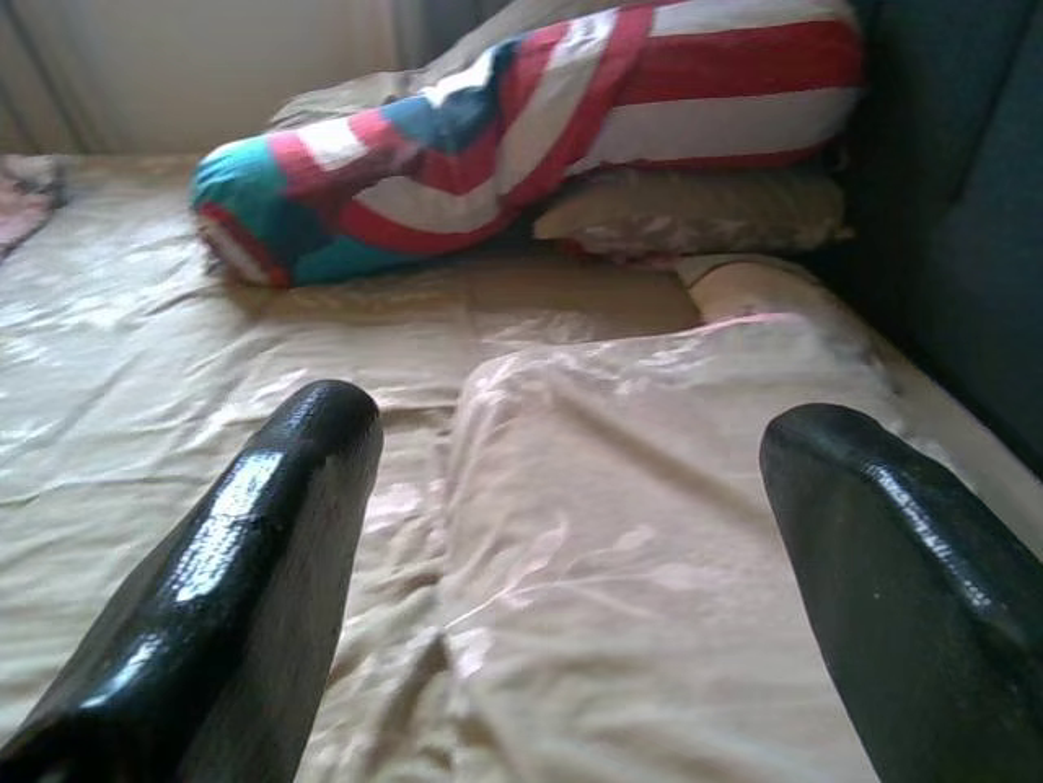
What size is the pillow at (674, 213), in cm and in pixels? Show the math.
Physical span ~ 39.0 cm
Edges: (543, 215), (841, 212)
Span in the image = sqrt((841 - 543)**2 + (215 - 212)**2) = 298 px
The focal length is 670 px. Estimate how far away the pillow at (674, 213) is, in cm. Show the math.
Distance = focal length * physical span / span in the image = 670 * 39.0 / 298 = 87.7 cm
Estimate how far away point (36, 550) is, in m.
0.54
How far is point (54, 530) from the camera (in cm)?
56.0
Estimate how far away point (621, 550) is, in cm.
42.0
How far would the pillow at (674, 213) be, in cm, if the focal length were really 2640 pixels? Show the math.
Distance = focal length * physical span / span in the image = 2640 * 39.0 / 298 = 345.5 cm
